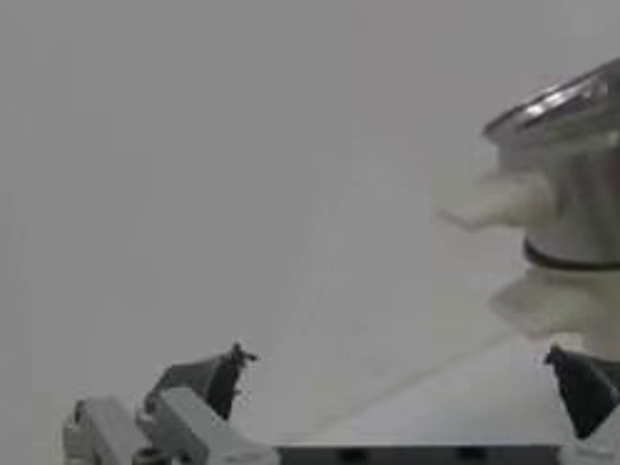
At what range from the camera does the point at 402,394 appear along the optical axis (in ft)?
2.38

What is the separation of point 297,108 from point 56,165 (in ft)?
0.67

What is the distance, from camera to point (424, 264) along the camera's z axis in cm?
73.1

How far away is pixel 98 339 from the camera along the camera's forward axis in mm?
690

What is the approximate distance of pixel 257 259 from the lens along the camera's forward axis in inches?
27.80

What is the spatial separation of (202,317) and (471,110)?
0.30 m

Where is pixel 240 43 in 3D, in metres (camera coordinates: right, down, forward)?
(-0.058, -0.160, 0.689)

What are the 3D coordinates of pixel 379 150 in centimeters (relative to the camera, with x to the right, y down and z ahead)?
(6.2, -7.2, 71.7)

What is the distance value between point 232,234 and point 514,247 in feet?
0.83

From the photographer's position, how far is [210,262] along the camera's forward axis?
69.9cm

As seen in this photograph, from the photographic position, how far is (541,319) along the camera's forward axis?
39.7cm

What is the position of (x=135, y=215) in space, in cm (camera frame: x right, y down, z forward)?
(-14.2, -1.5, 68.6)

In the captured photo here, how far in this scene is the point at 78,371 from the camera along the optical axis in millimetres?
690

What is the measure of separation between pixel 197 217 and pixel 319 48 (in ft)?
0.58

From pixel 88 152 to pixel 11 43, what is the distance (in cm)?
10.5

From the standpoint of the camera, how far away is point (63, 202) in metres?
0.68

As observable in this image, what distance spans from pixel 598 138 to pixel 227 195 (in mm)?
407

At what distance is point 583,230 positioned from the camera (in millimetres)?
361
